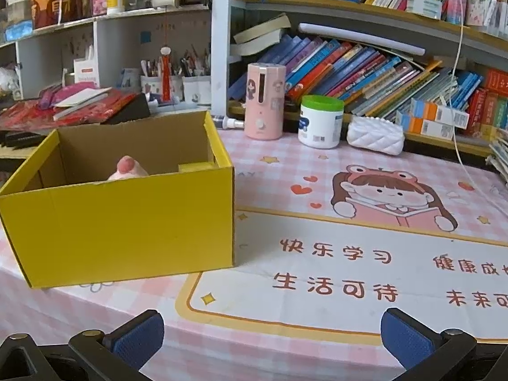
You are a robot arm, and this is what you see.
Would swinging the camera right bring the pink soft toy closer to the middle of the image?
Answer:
No.
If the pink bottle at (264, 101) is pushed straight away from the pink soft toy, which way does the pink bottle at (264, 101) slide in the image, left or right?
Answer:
Right.
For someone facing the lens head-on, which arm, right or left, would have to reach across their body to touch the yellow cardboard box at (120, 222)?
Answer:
Left.
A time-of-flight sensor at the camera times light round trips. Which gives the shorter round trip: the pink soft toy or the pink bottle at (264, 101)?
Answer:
The pink soft toy.
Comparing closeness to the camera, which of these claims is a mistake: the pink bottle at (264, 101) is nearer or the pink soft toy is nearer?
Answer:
The pink bottle is nearer.
